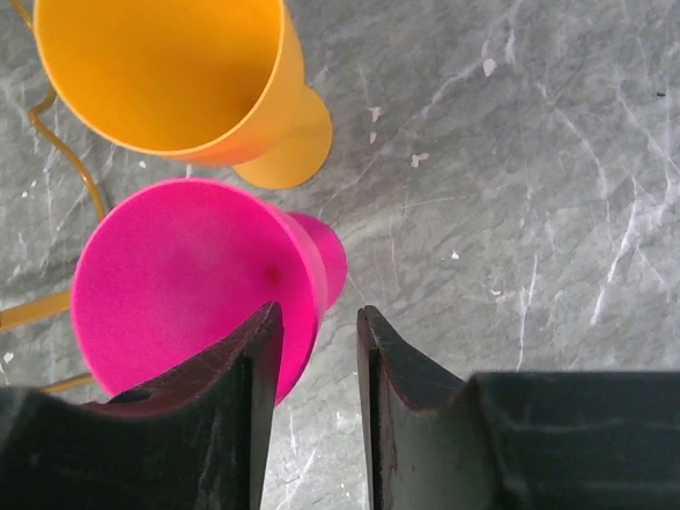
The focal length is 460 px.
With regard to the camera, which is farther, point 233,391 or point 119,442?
point 233,391

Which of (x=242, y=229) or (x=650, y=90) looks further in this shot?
(x=650, y=90)

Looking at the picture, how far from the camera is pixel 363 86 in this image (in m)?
0.300

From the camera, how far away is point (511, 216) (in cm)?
29.5

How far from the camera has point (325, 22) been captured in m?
0.300

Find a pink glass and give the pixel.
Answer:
(178,285)

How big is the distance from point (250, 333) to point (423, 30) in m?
0.258

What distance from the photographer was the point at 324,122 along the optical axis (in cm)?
30.0

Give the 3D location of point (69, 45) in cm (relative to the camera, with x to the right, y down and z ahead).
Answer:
(-9.3, -7.2, 15.5)

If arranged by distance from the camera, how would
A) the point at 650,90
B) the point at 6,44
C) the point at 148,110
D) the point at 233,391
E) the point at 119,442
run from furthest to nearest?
the point at 6,44
the point at 650,90
the point at 148,110
the point at 233,391
the point at 119,442

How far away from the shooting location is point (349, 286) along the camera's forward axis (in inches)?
12.07

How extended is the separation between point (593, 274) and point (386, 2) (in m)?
0.221

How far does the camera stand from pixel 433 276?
0.301m

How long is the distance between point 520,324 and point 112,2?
0.278 meters

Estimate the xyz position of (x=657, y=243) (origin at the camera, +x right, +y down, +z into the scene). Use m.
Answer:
(0.202, -0.007, 0.287)

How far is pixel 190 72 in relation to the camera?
21.6cm

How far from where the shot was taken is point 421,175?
0.299 metres

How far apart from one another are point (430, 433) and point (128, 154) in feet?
1.075

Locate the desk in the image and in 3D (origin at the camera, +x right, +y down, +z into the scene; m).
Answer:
[537,157], at (0.126, -0.062, 0.292)
